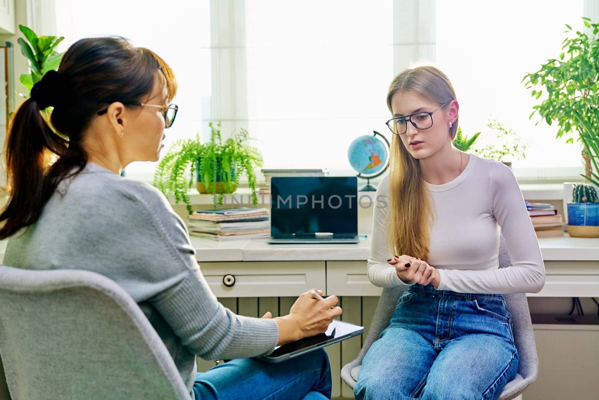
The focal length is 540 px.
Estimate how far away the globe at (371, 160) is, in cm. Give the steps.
Opposite edges: (373, 131), (373, 191)
Physical size ~ 25.1 cm
Size in pixels = 191 - 131 = 60 px
Depth = focal length * physical size / size in pixels = 540 * 25.1 / 60 = 225.9 cm
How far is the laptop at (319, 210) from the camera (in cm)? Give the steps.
Opposite edges: (270, 210), (357, 210)
Physical size ~ 31.7 cm
Size in pixels = 357 - 270 = 87 px
Depth = focal length * physical size / size in pixels = 540 * 31.7 / 87 = 196.8 cm
